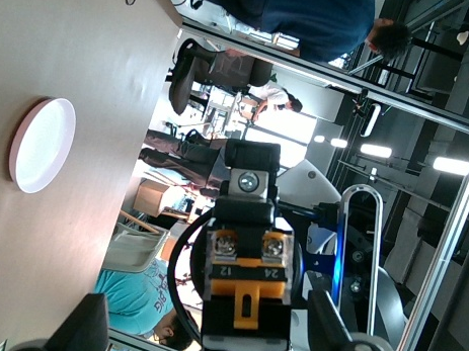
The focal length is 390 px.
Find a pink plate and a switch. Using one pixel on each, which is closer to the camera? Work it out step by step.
Pink plate: at (42, 146), depth ≈ 70.9 cm
Switch: at (249, 292), depth ≈ 13.7 cm
Depths: 13.7 < 70.9
Answer: switch
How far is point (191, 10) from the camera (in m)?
1.312
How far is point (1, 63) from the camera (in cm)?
53.6
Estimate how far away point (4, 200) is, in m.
0.659
